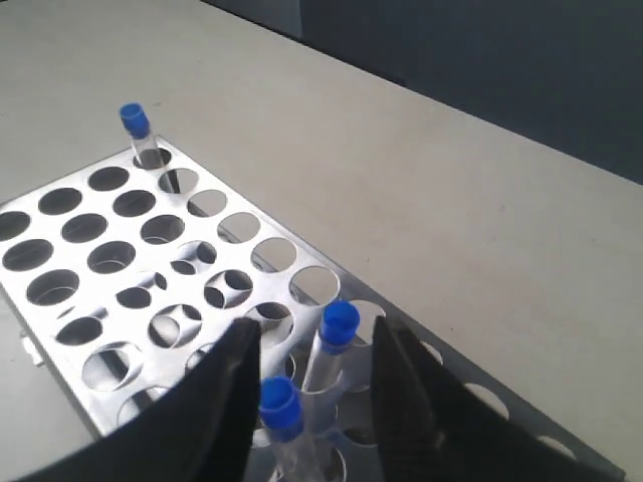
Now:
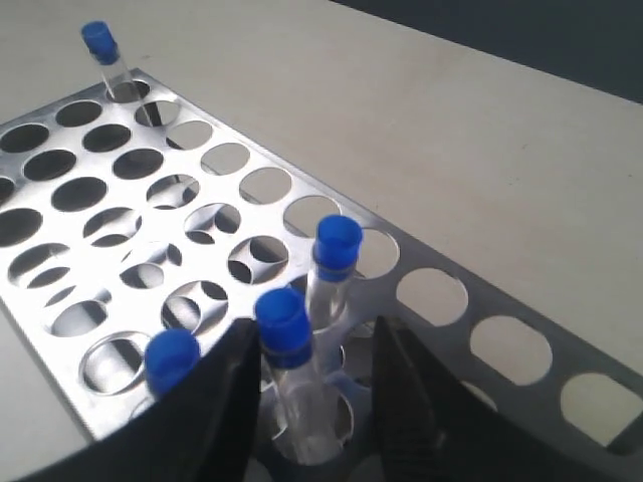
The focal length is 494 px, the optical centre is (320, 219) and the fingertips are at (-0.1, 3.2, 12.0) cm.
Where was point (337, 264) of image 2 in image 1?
[337, 342]
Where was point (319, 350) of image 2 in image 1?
[314, 412]
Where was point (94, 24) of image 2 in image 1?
[131, 106]
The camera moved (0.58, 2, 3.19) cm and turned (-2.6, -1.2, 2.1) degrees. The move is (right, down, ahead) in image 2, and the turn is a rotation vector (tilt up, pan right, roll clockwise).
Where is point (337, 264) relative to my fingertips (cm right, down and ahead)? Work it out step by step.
Same point in image 1: (337, 342)
Lens distortion: small
With the camera's turn undone = (337, 342) rotated by (2.6, 1.2, -2.1) degrees = (351, 318)
Shift in y = 318 - 264 = 54 px
Pixels from centre = 318 - 219 = 99 px
Depth = (focal length × move down - pixels from centre × move ahead) / shift = (494 × 2 - 99 × 3.19) / 54 = (988 - 315.81) / 54 = 672.19 / 54 = 12.4 cm
Right of the camera = (x - centre x) × depth / focal length = (337 - 320) × 12.4 / 494 = 0.4 cm
Down from the camera = (y - centre y) × depth / focal length = (264 - 219) × 12.4 / 494 = 1.1 cm
Offset = (right, down, depth) - fingertips = (0.4, 1.1, 12.4) - (-0.1, 3.2, 12.0) = (0.5, -2.1, 0.4) cm
If I closed now, would that point be between the fingertips? no
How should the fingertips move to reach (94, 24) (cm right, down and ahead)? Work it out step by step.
Same point in image 1: (131, 106)
Lens distortion: small
With the camera's turn undone = (131, 106) rotated by (2.6, 1.2, -2.1) degrees = (136, 90)
Shift in y = 90 - 24 = 66 px
Pixels from centre = 90 - 219 = -129 px
Depth = (focal length × move down - pixels from centre × move ahead) / shift = (494 × 2 - (-129) × 3.19) / 66 = (988 - (-411.51)) / 66 = 1399.51 / 66 = 21.2 cm
Right of the camera ≈ -9.5 cm
Down from the camera ≈ -8.3 cm
Offset = (right, down, depth) - fingertips = (-9.5, -8.3, 21.2) - (-0.1, 3.2, 12.0) = (-9.4, -11.5, 9.2) cm
If I closed now, would that point be between the fingertips? no
